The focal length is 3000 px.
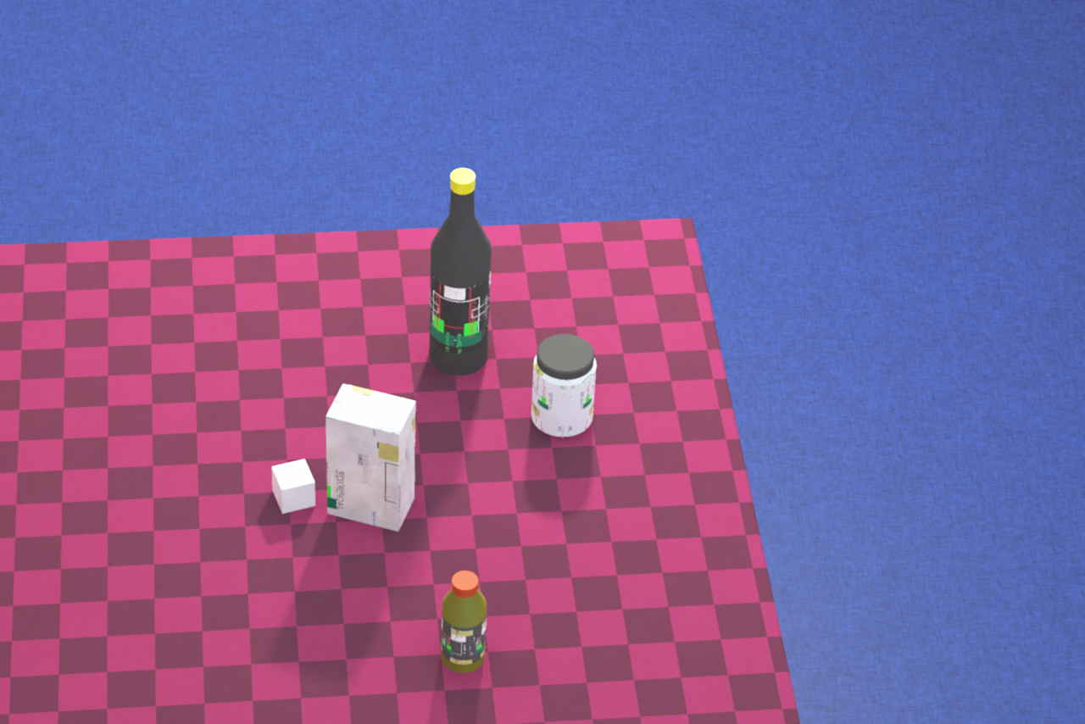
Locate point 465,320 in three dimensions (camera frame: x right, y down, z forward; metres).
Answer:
(-0.097, -0.053, 3.777)

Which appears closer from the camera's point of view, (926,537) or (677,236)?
(677,236)

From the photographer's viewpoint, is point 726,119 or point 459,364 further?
point 726,119

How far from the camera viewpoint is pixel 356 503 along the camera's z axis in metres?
3.63

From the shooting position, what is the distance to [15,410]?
376.6cm

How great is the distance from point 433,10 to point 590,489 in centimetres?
210.4

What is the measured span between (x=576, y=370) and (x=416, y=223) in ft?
5.02

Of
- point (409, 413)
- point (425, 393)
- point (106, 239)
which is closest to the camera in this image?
point (409, 413)

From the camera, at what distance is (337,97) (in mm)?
5423

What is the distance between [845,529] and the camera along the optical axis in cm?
468.5

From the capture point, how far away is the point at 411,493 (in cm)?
365.9

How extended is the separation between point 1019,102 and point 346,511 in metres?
2.25

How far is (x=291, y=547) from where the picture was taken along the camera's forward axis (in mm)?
3614

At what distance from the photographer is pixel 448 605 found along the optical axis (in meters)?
3.42

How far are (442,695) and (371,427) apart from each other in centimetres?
32.8

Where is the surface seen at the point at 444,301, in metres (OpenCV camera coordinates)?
(-0.123, -0.076, 3.761)

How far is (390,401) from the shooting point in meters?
3.56
